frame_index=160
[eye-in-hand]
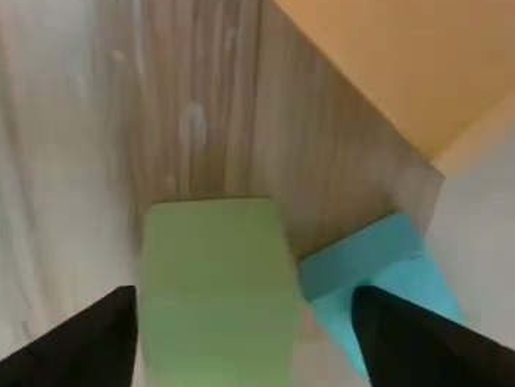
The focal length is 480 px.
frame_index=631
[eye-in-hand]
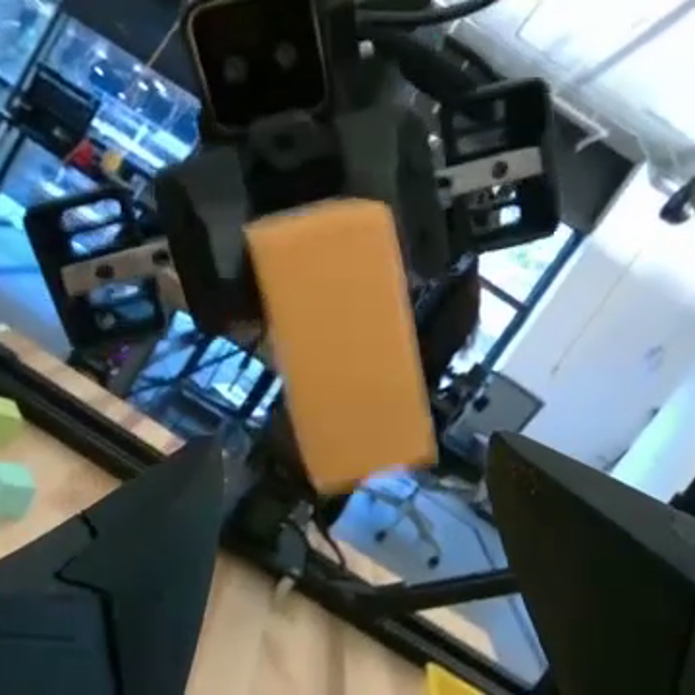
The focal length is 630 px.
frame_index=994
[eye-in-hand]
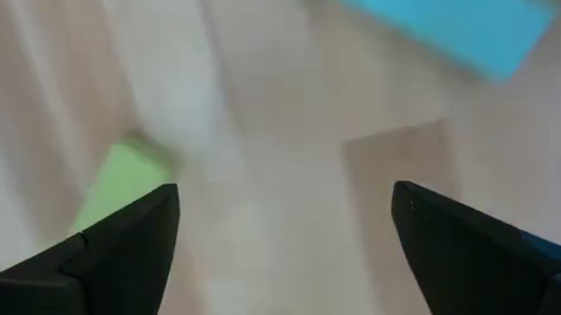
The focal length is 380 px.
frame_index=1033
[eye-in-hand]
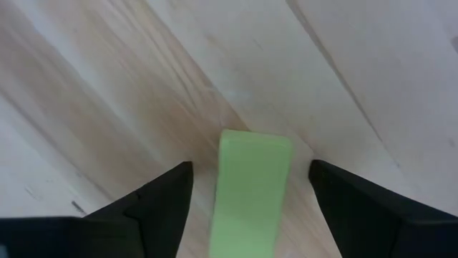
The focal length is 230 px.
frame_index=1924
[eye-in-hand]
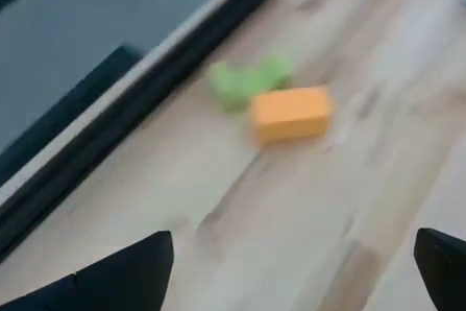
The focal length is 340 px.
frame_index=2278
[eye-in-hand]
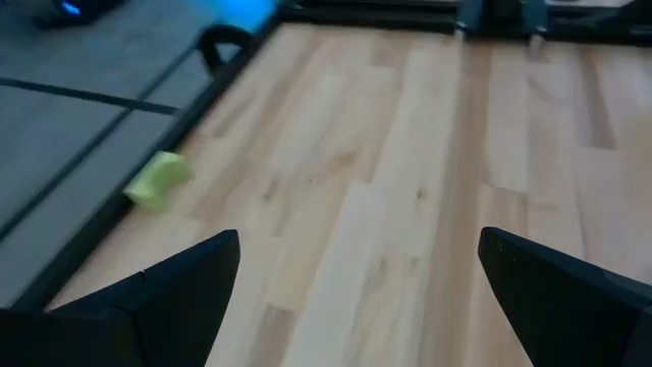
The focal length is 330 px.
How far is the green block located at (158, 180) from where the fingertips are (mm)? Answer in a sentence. From the fingertips, the distance to the green block located at (158, 180) comes to 324 millimetres.
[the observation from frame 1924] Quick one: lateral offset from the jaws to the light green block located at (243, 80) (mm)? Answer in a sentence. Laterally, the light green block located at (243, 80) lies away from the gripper tips by 29 millimetres left.
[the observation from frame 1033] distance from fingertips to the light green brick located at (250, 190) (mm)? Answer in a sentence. The distance separating the light green brick located at (250, 190) from the fingertips is 9 millimetres.
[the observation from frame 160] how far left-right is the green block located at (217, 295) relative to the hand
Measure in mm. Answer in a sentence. The arm's lateral step to align the jaws with the green block located at (217, 295) is 8 millimetres left.
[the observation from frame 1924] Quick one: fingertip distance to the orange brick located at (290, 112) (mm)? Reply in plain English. Straight-line range from the fingertips to the orange brick located at (290, 112): 173 millimetres.
